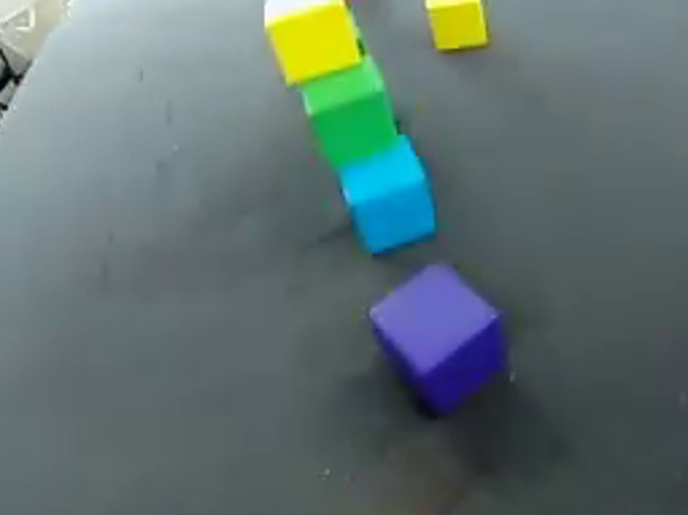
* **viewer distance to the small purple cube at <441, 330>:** 6.7 inches
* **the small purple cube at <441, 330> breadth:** 1.3 inches
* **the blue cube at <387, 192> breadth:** 1.2 inches
